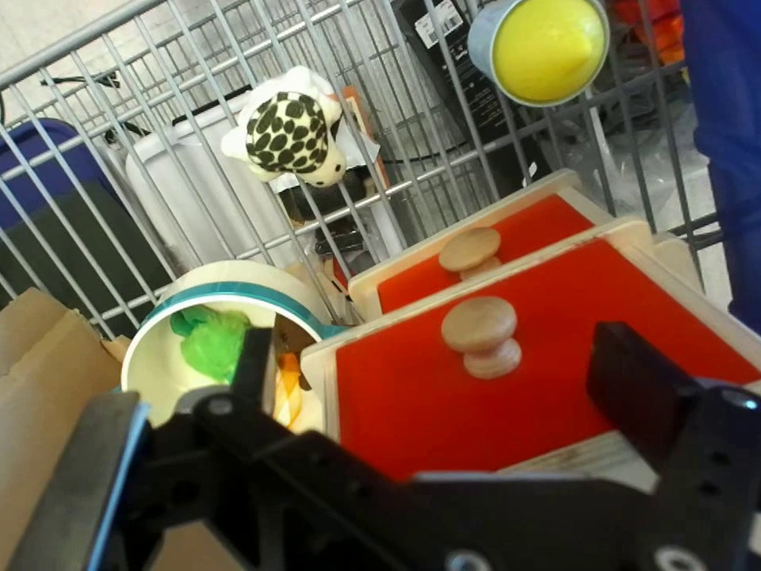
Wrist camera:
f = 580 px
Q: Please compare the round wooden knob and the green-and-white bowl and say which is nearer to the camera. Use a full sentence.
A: Between the round wooden knob and the green-and-white bowl, the lens is nearest to the round wooden knob.
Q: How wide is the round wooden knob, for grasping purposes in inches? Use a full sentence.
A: The estimated width of the round wooden knob is 0.9 inches.
